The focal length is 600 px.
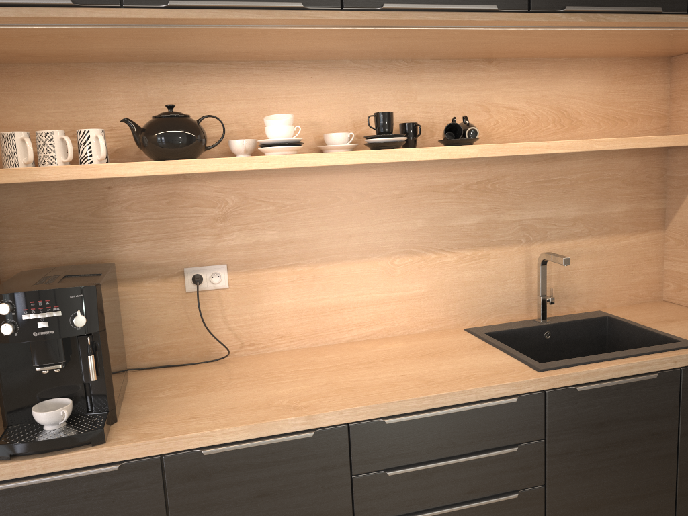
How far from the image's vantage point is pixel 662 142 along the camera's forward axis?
219 centimetres

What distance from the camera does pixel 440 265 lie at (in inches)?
90.9

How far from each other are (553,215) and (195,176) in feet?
4.62

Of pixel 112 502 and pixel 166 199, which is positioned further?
pixel 166 199

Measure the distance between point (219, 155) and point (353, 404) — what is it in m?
0.96

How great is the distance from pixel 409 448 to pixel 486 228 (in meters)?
0.98

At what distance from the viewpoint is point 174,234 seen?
2.03 m

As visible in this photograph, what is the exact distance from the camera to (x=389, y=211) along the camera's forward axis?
2223mm

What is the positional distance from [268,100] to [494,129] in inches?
34.3

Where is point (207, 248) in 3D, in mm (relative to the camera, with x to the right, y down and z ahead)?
(-475, -31, 2069)

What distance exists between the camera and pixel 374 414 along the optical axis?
5.48ft

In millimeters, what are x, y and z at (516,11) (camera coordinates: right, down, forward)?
(469, -671, 1623)

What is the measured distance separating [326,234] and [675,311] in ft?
4.83

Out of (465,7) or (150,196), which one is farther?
(150,196)

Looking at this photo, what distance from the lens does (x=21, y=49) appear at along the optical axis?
5.38ft

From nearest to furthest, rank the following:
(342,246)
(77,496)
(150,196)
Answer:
1. (77,496)
2. (150,196)
3. (342,246)

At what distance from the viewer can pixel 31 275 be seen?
68.4 inches

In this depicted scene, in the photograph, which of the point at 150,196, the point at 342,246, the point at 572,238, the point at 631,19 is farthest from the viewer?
the point at 572,238

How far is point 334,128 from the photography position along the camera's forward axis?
213 cm

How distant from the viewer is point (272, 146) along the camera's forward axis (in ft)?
6.07

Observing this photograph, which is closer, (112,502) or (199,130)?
(112,502)

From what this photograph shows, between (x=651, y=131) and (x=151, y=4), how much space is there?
204cm

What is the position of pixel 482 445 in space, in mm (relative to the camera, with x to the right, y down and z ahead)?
(411, 558, 1776)
